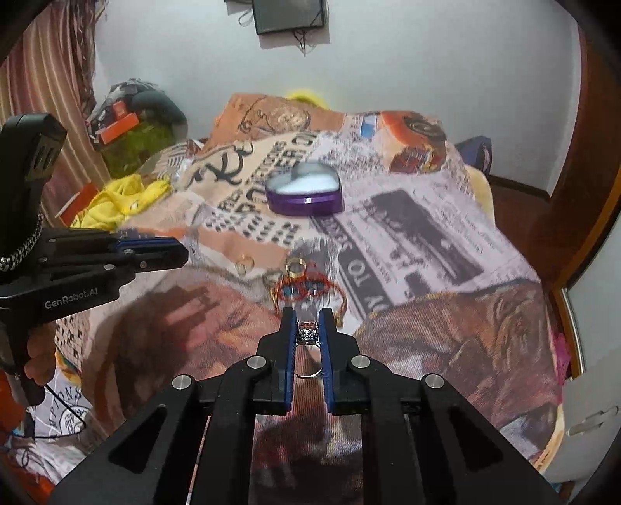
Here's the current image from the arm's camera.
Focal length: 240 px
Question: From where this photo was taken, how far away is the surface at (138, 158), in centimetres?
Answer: 106.9cm

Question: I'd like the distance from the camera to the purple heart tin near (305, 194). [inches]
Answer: 10.9in

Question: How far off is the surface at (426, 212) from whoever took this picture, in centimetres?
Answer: 26.7cm

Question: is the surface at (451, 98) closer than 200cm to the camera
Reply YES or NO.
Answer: YES

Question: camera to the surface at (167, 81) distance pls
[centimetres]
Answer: 120.1cm

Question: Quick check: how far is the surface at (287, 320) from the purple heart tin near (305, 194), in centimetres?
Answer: 19.6cm

